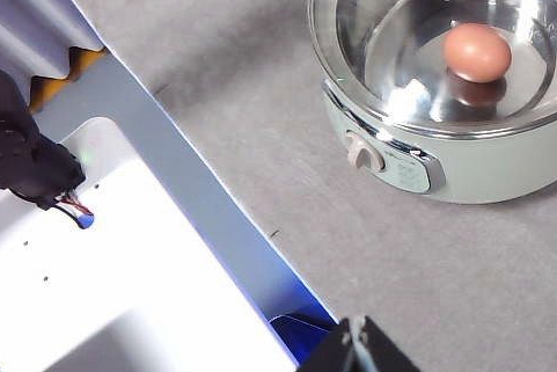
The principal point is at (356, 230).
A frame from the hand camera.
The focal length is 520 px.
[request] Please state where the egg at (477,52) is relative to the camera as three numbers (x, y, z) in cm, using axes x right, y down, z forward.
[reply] (9.7, -14.2, 42.0)
